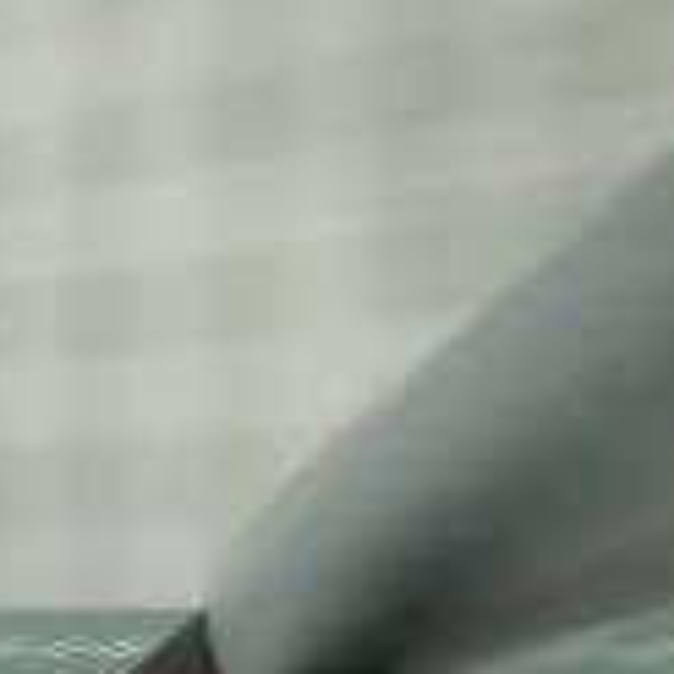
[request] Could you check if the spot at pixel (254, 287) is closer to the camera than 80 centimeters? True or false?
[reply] True.
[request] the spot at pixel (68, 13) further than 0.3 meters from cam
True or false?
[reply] True.
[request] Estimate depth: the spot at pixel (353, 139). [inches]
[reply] 21.5 inches.
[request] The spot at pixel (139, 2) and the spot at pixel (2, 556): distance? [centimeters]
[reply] 27.7 centimeters.
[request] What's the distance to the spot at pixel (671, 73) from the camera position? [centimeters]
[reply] 49.4 centimeters.
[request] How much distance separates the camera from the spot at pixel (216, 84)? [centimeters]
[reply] 57.5 centimeters.
